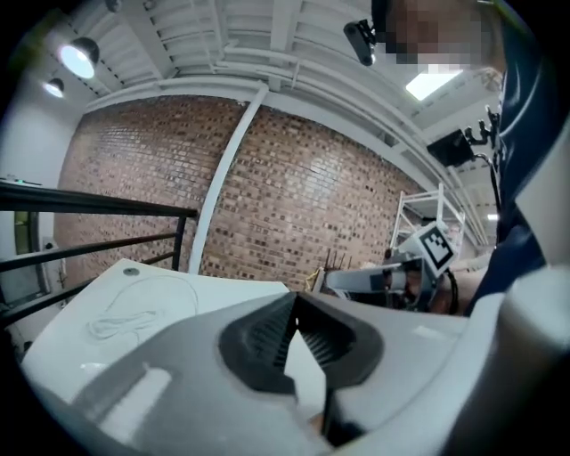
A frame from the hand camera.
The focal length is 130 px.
> ok so the point at (393, 202) and the point at (307, 154), which one is further away from the camera in this shot
point at (393, 202)
> What depth would a depth sensor at the camera report for the point at (233, 270), in feet? No need to be exact. Just the number.
4
> camera to the point at (279, 209) distance pls
Report lengths in feet. No need to be exact. Just the number.
4
> The point at (347, 175) is how far from the camera, in feet? No need to be exact. Just the number.
5
> From the camera, how far is the point at (276, 126), in feet? No need to be exact. Just the number.
4
> What's the range from the camera to the point at (269, 252), in feet? No need to be exact. Just the number.
4
